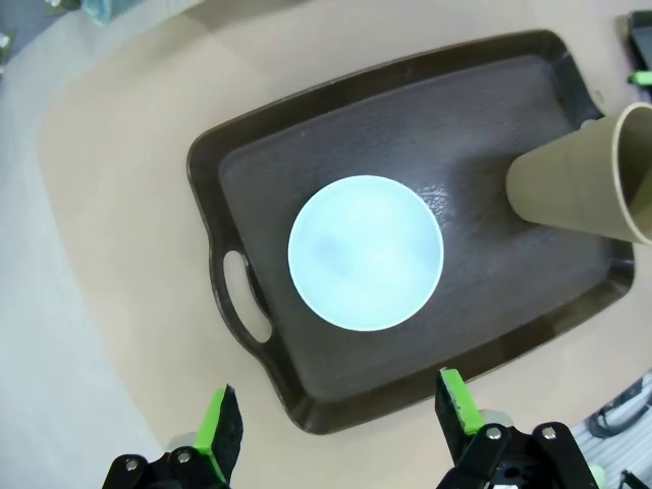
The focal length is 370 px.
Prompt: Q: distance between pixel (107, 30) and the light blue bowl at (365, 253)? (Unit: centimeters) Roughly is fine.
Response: It comes to 34 cm.

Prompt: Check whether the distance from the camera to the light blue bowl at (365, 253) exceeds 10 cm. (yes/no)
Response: Yes.

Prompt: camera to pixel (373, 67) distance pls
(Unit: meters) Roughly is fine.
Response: It's about 0.30 m away.

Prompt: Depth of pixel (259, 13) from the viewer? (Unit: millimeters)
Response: Depth: 294 mm.

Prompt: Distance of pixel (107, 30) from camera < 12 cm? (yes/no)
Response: No.

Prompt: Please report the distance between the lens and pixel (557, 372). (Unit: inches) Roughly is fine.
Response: Around 15 in.

